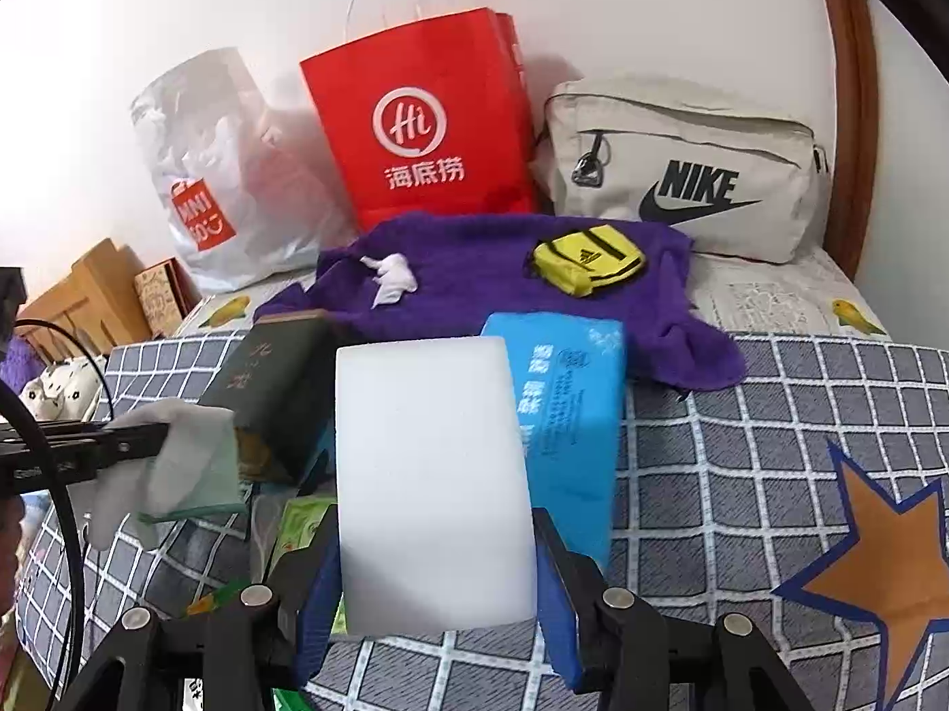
Question: What's the actual width across the white sponge block at [434, 507]? Tell me briefly.
Answer: Probably around 0.047m.

Question: Estimate the distance between the camera and the white sponge block at [434, 507]. Tell me briefly.
Answer: I'd say 0.099m.

Question: Say the depth of the blue tissue pack at [566, 362]. Tell me briefly.
Answer: That's 0.211m.

